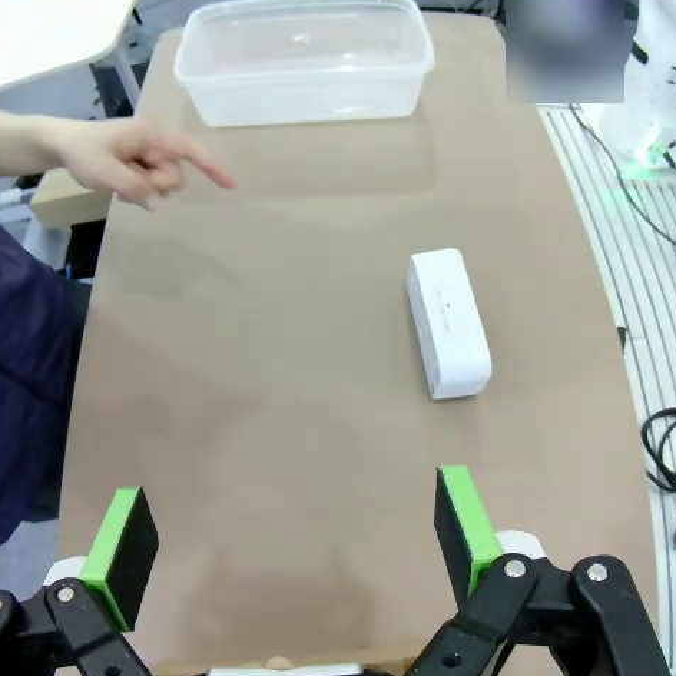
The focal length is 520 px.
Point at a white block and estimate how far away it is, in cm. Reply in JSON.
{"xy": [451, 321], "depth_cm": 44.5}
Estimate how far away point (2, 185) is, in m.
1.947
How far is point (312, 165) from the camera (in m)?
0.627
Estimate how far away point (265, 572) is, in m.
0.438
